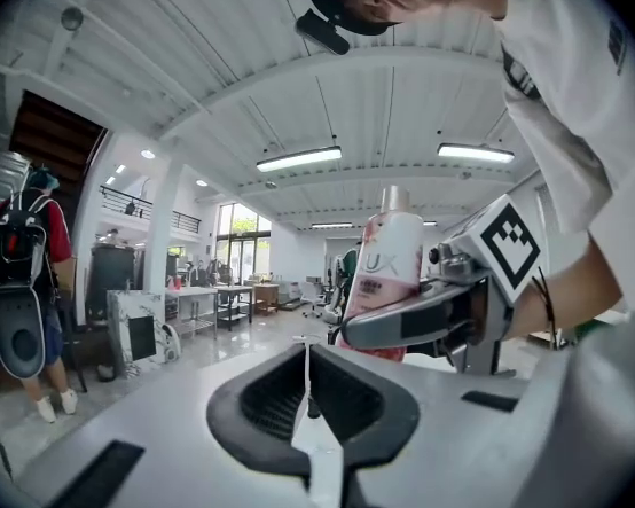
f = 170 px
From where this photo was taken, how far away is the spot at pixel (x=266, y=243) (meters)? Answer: 5.29 meters
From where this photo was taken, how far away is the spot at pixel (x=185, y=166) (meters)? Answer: 2.23 meters
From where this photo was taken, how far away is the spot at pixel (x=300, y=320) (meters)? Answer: 4.21 meters
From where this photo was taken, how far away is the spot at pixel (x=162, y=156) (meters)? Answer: 1.82 meters
